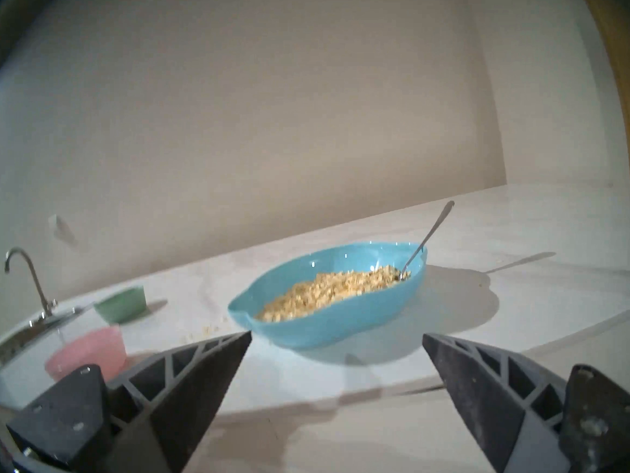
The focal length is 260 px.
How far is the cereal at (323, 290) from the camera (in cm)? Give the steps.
Physical size ≈ 18.5 cm
Endpoints: (259, 313), (392, 266)
Apparent size = √((392 - 259)² + (313 - 266)²) = 141 px
Distance = focal length · physical size / apparent size = 260 · 18.5 / 141 = 34.1 cm
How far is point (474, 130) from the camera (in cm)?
103.5
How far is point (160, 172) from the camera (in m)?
1.025
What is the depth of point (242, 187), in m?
1.065
